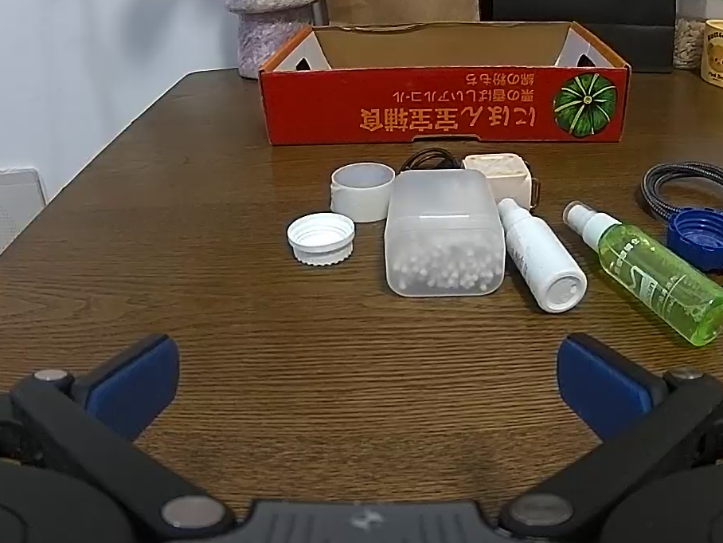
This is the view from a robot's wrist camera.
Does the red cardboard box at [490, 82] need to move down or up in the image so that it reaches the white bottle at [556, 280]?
Down.
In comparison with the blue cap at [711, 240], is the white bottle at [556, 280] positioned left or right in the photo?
Left.
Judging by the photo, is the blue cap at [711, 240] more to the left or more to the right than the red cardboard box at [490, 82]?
Right.
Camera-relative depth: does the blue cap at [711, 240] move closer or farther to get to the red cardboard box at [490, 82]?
Farther.
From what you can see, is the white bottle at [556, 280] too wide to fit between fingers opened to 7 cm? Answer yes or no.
No.
